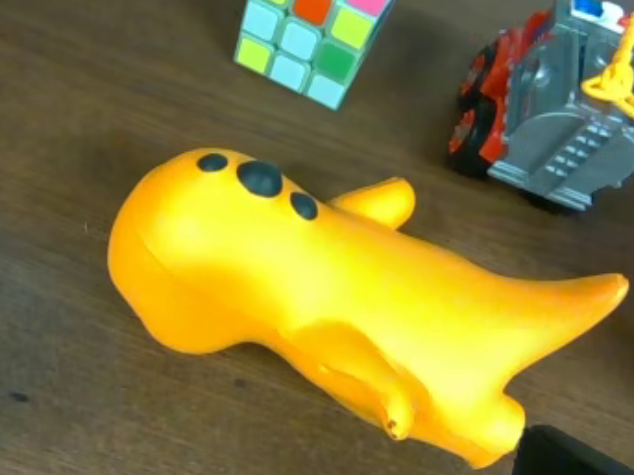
Identify the one closer to the camera: the yellow toy animal at (326, 300) or the point at (620, 448).
A. the yellow toy animal at (326, 300) B. the point at (620, 448)
A

How far from the camera would you say the colourful cube at (324, 6) is?
A. 102 cm B. 25 cm C. 203 cm D. 51 cm
B

Distance, the yellow toy animal at (326, 300) to the grey-and-red toy vehicle at (559, 100)?
A. 7 cm B. 13 cm
B

does the point at (363, 145) sit closer to the lens than the grey-and-red toy vehicle at (559, 100) does
A. No B. Yes
A

